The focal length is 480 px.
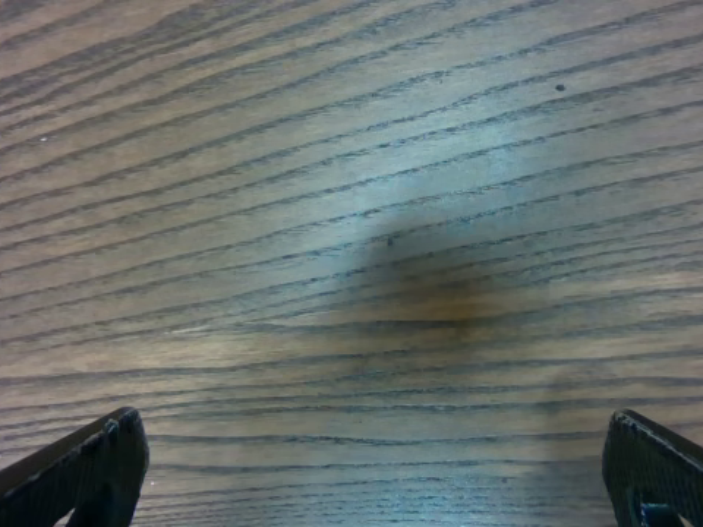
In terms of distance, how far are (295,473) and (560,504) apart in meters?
0.08

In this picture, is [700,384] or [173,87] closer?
[700,384]

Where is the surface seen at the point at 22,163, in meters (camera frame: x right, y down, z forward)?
(-0.109, -0.033, 0.161)

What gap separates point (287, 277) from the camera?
14.8cm

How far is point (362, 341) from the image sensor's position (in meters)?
0.14

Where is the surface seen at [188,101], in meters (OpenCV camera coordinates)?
(-0.051, -0.051, 0.152)

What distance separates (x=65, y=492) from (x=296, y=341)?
0.264 feet

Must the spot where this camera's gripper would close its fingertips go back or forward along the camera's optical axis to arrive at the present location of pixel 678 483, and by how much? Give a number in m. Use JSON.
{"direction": "back", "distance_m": 0.024}

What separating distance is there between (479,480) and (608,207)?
8.9cm

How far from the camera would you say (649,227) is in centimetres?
13.1

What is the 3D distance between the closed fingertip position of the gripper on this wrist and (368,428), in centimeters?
5.3

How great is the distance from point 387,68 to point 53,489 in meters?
0.13

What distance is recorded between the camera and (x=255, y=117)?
14.9 centimetres

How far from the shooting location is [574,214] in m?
0.13

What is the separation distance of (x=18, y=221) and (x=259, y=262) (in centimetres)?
8.5

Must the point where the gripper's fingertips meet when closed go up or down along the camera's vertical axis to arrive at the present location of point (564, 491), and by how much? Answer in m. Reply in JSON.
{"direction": "down", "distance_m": 0.033}

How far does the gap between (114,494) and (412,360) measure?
0.275 ft

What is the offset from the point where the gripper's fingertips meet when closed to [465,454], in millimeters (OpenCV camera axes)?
(30, 23, 47)

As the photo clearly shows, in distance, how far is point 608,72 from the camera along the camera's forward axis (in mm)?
132

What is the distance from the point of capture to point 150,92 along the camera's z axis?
0.15 m

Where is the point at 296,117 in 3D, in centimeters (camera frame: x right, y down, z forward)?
(-1.7, -4.5, 14.7)

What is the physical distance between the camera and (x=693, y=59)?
0.420 ft

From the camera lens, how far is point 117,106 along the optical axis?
15.5 cm
